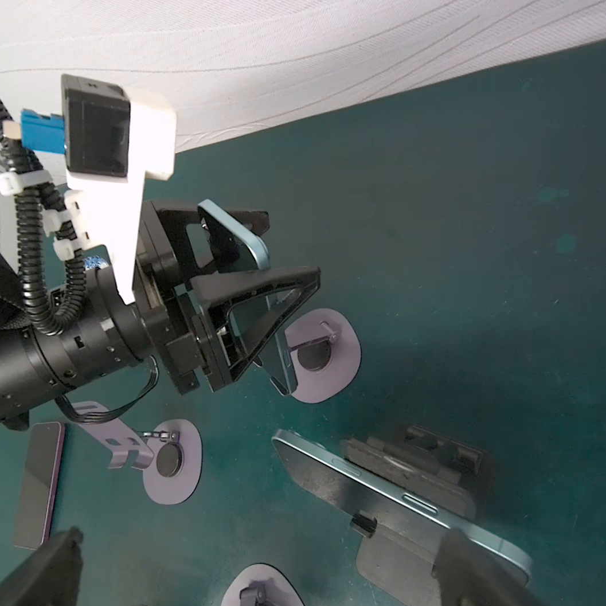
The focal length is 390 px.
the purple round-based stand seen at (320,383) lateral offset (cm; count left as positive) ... -6
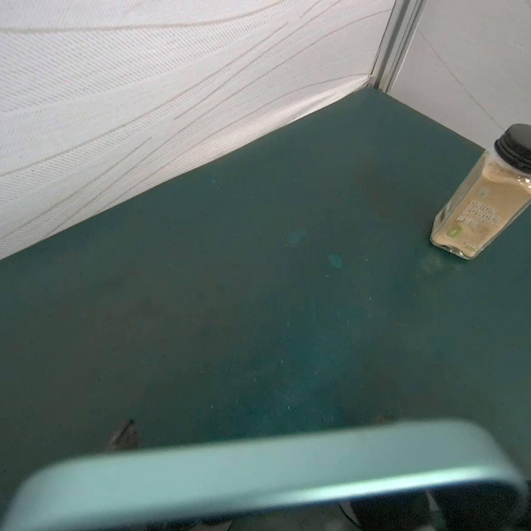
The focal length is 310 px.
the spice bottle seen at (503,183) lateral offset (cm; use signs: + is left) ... -19
